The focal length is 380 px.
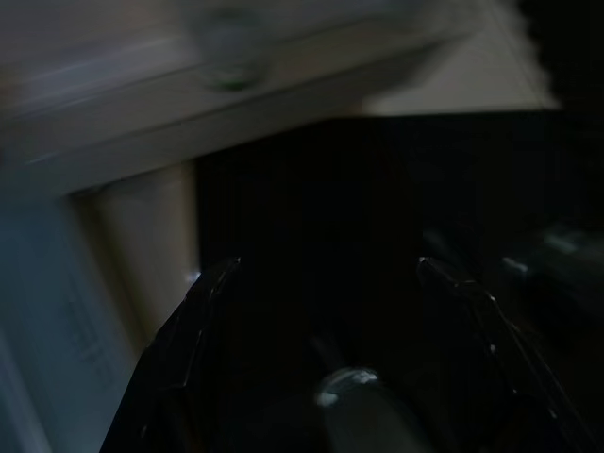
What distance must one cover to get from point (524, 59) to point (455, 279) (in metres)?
0.797

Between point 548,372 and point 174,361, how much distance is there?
70 millimetres

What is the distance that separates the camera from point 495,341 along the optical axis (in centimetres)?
7.4

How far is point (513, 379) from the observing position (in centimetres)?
6.7

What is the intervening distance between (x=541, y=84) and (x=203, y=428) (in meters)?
0.840

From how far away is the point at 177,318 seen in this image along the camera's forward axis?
0.083 metres

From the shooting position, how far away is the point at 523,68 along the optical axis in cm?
71.0

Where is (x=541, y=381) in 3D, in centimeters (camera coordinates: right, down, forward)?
(4.2, 2.7, 6.7)

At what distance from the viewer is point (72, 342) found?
1.591 feet

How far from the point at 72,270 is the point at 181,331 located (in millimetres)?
565

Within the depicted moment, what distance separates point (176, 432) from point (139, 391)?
0.033 ft

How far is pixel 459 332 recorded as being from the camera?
8.2cm

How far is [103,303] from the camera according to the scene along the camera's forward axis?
576 mm

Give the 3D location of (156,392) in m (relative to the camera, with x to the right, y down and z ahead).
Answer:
(-0.026, 0.029, 0.067)

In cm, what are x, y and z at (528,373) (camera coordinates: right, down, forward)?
(4.1, 2.6, 6.8)

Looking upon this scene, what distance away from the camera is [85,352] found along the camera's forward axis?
0.500 meters

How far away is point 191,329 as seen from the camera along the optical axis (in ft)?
0.253
